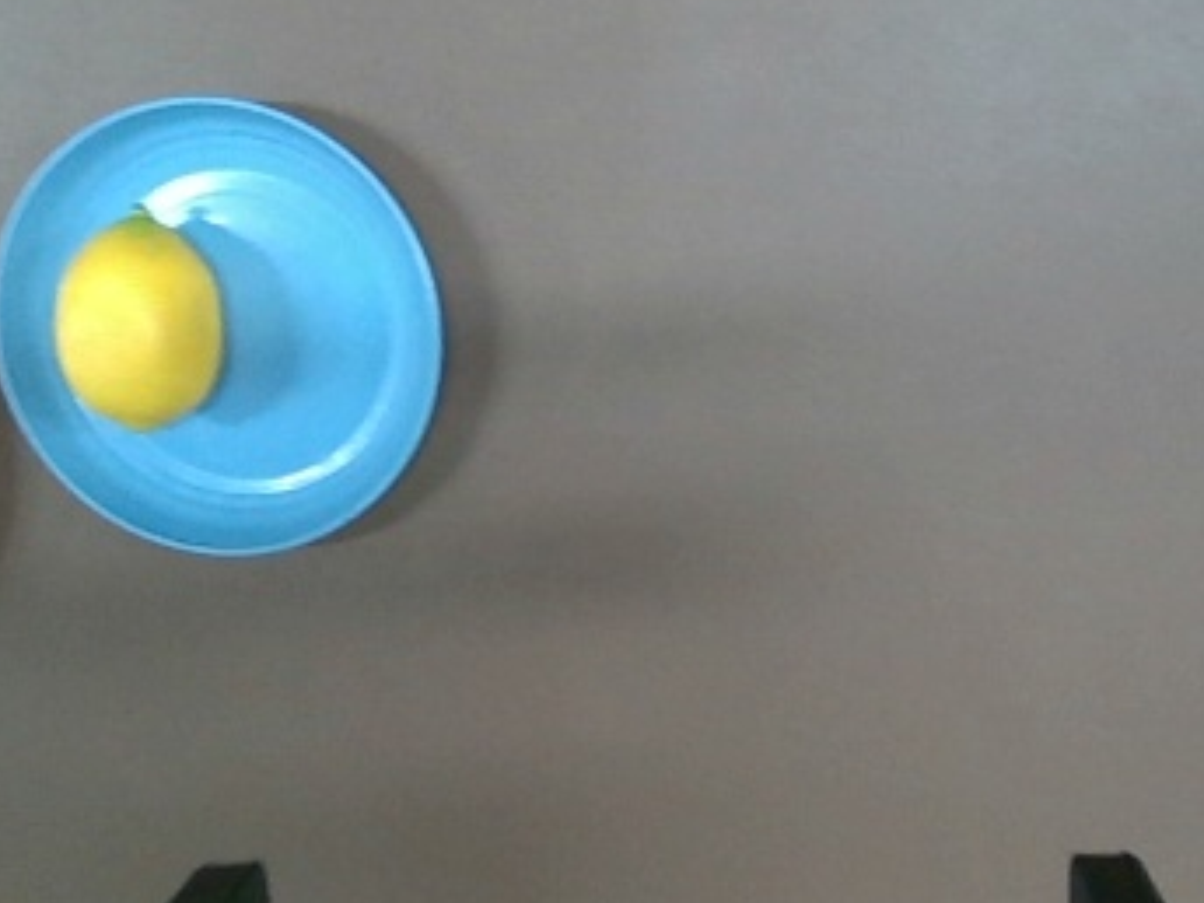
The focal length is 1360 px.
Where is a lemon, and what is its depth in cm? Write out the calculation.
Pixel: (138, 299)
Opposite edges: (95, 240), (183, 416)
Size in the image = √((183 - 95)² + (416 - 240)²) = 197 px
Physical size ≈ 7.9 cm
Depth = focal length · physical size / size in the image = 1360 · 7.9 / 197 = 54.5 cm
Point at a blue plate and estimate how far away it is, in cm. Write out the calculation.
Pixel: (309, 428)
Opposite edges: (50, 159), (384, 493)
Size in the image = √((384 - 50)² + (493 - 159)²) = 472 px
Physical size ≈ 19.8 cm
Depth = focal length · physical size / size in the image = 1360 · 19.8 / 472 = 57.1 cm
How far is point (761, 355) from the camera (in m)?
0.585
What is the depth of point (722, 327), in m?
0.584
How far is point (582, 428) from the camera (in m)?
0.596
